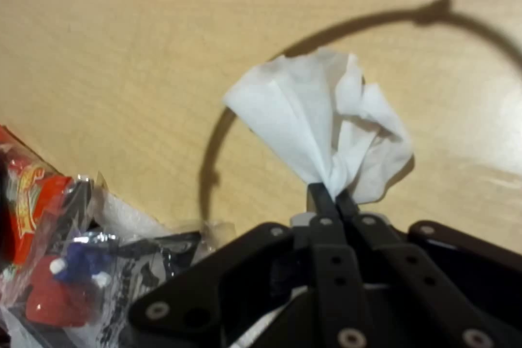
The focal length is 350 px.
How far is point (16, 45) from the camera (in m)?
0.408
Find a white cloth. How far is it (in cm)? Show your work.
Position in the image: (312, 111)
Edge pixels: (271, 61), (391, 179)
Size in pixels = √((391 - 271)² + (179 - 61)²) = 168 px
Physical size ≈ 7.7 cm
Distance from the camera = focal length · physical size / size in pixels = 350 · 7.7 / 168 = 16.0 cm
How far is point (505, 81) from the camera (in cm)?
14.3
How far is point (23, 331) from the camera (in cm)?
24.7
